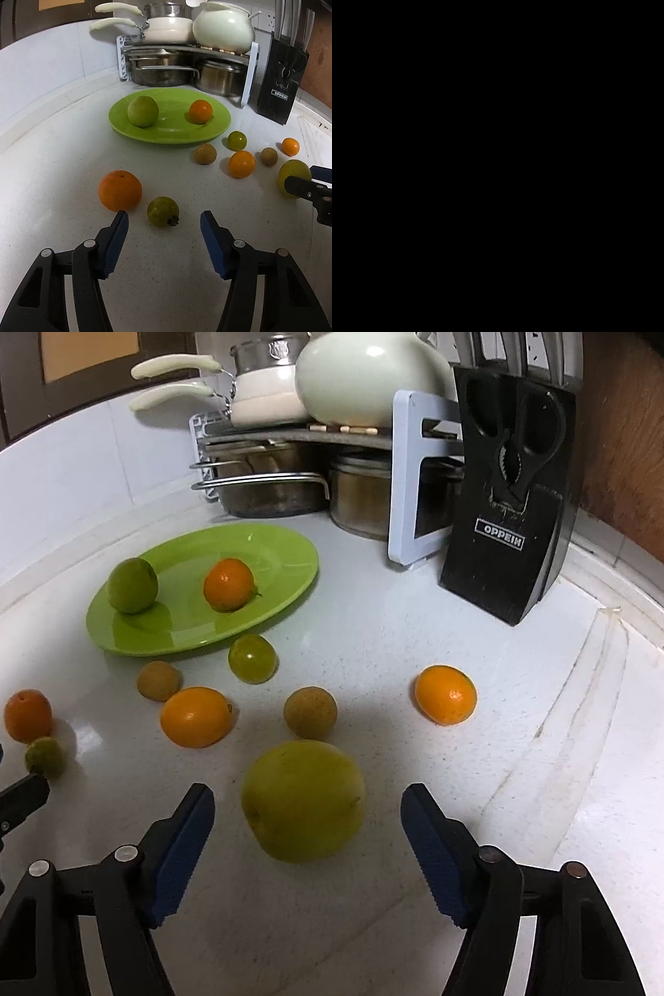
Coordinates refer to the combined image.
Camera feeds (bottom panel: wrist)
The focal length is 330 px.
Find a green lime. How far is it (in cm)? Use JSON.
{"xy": [252, 658], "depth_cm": 19.0}
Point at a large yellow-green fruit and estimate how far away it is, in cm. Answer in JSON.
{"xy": [303, 799], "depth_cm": 11.2}
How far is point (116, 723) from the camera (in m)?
0.191
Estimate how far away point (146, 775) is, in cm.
16.7
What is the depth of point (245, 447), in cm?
31.0
